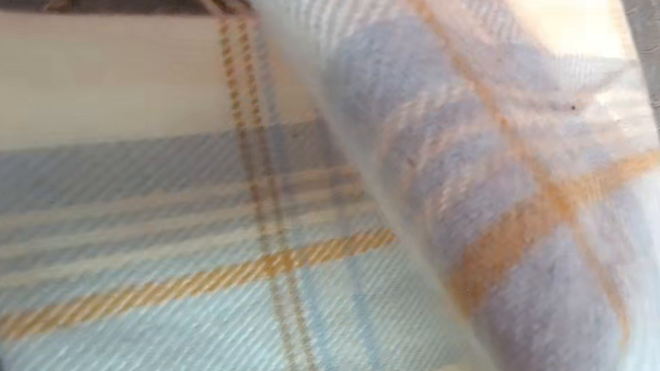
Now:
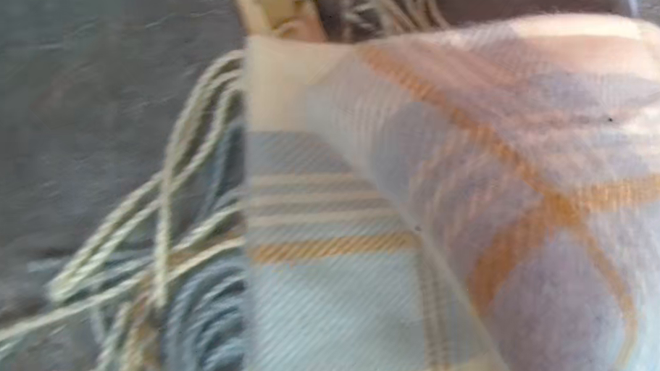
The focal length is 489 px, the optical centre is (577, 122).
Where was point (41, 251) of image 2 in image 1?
out of view
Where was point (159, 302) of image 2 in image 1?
out of view
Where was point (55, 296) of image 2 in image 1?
out of view
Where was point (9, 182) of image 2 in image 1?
out of view
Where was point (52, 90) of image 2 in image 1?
out of view
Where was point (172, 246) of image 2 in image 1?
out of view
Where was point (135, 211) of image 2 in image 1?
out of view
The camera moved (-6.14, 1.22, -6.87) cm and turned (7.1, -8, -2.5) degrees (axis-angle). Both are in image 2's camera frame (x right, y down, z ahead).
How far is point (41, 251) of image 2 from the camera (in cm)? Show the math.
Match in image 1: out of view, so can't triangulate
Estimated depth ≈ 18.9 cm
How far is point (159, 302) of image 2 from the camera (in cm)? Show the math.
Match in image 1: out of view, so can't triangulate
Estimated depth ≈ 20.0 cm
